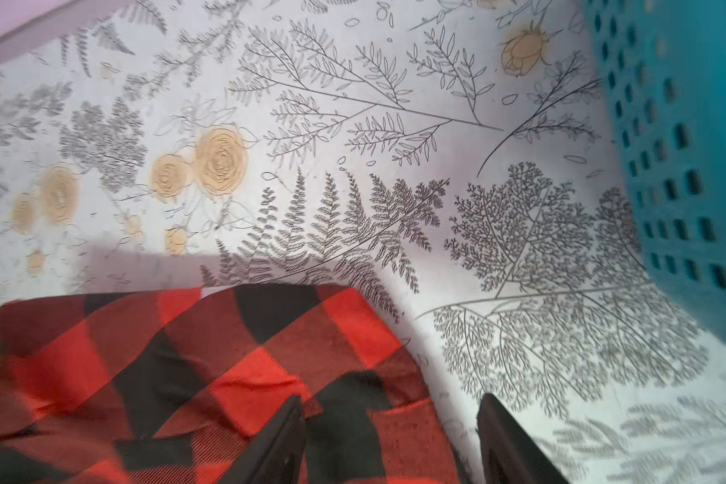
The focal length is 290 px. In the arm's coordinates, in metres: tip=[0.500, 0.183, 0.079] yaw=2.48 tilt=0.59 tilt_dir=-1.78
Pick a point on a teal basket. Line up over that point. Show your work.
Teal basket: pixel (661, 50)
Going straight down, the gripper lands at: (412, 370)
Gap right in the picture ~ 0.074 m
Gap up in the picture ~ 0.096 m
Picture right, in the arm's axes = (cos(yaw), sin(yaw)) = (cos(2.48), sin(2.48)) = (-0.789, 0.614)
Picture up, in the arm's axes = (-sin(yaw), cos(yaw)) = (-0.614, -0.789)
Move = gap right * picture right + gap up * picture up = 0.074 * (-0.789, 0.614) + 0.096 * (-0.614, -0.789) = (-0.117, -0.030) m
Target = tip + move = (0.500, 0.183) + (-0.117, -0.030) = (0.383, 0.153) m
Distance to move = sqrt((-0.117)**2 + (-0.030)**2) = 0.121 m
Lined up to begin with (within 0.02 m)? 0.121 >= 0.02, so no
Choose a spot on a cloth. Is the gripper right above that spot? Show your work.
Cloth: pixel (138, 386)
Going straight down, the gripper lands at: (412, 370)
Gap right in the picture ~ -0.132 m
Gap up in the picture ~ -0.011 m
Picture right, in the arm's axes = (cos(yaw), sin(yaw)) = (cos(2.48), sin(2.48)) = (-0.789, 0.614)
Picture up, in the arm's axes = (-sin(yaw), cos(yaw)) = (-0.614, -0.789)
Move = gap right * picture right + gap up * picture up = -0.132 * (-0.789, 0.614) + (-0.011) * (-0.614, -0.789) = (0.111, -0.072) m
Target = tip + move = (0.500, 0.183) + (0.111, -0.072) = (0.611, 0.111) m
Distance to move = sqrt(0.111**2 + (-0.072)**2) = 0.132 m
Lined up (within 0.02 m)? 0.132 >= 0.02, so no
